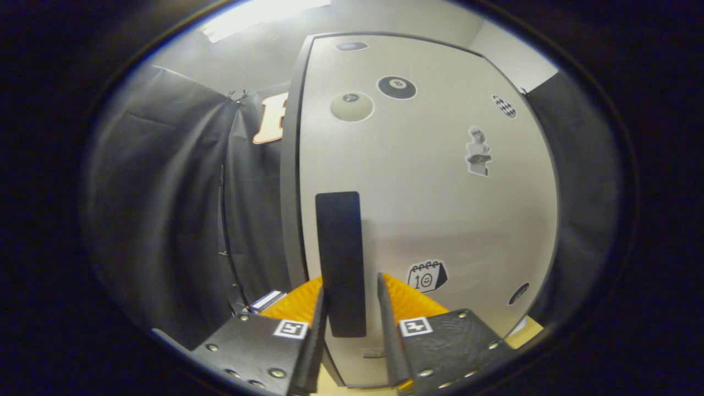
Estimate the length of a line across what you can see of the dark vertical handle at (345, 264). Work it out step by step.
True size ≈ 2.6 cm
Opposite edges: (320, 267), (363, 263)
Size in pixels = √((363 − 320)² + (267 − 263)²) = 43 px
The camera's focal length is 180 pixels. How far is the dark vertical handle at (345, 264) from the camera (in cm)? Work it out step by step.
Depth = focal length × true size ÷ size in pixels = 180 × 2.6 ÷ 43 = 10.9 cm
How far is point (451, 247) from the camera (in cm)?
13.5
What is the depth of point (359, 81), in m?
0.139
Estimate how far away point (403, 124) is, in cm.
13.7
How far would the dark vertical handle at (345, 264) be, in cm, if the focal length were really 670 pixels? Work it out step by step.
Depth = focal length × true size ÷ size in pixels = 670 × 2.6 ÷ 43 = 40.5 cm
